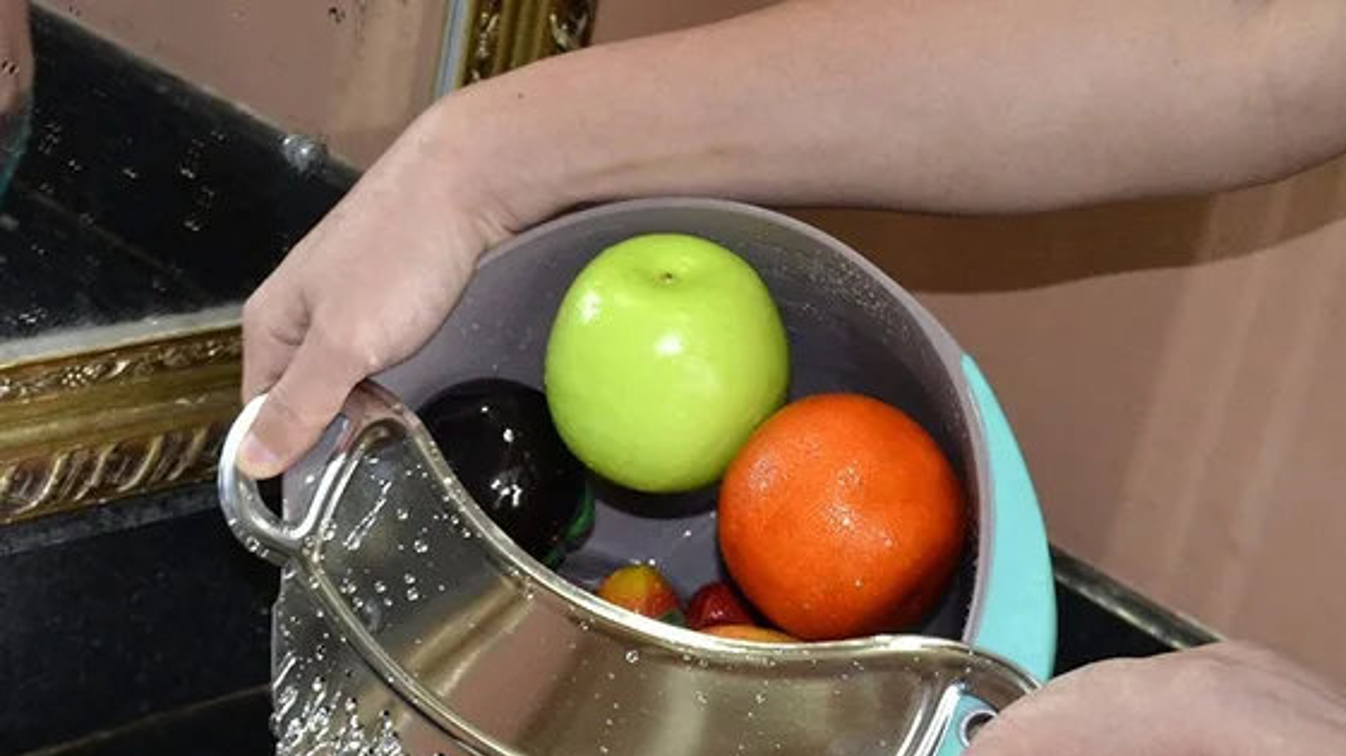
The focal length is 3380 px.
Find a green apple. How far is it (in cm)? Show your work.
Position in the image: (665, 361)
Edge pixels: (617, 483), (711, 241)
Apparent size = sqrt((711 - 617)**2 + (483 - 241)**2) = 260 px
Actual size ~ 7.9 cm
Depth = focal length * actual size / apparent size = 3380 * 7.9 / 260 = 102.7 cm
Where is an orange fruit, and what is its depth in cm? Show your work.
Position in the image: (840, 519)
Edge pixels: (754, 433), (932, 608)
Apparent size = sqrt((932 - 754)**2 + (608 - 433)**2) = 250 px
Actual size ~ 7.6 cm
Depth = focal length * actual size / apparent size = 3380 * 7.6 / 250 = 102.8 cm
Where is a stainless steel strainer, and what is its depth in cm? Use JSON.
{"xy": [574, 694], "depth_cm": 100.6}
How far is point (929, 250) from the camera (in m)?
1.316
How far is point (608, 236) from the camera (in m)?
1.055
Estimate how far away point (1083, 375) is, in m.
1.295
